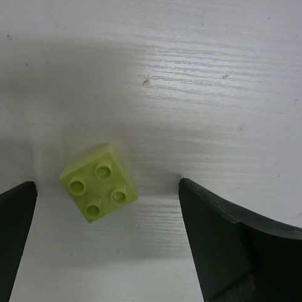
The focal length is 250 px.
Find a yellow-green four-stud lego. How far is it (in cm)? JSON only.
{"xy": [98, 182], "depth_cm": 13.0}
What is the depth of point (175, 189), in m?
0.16
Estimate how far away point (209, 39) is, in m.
0.13
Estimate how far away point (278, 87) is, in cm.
13.9
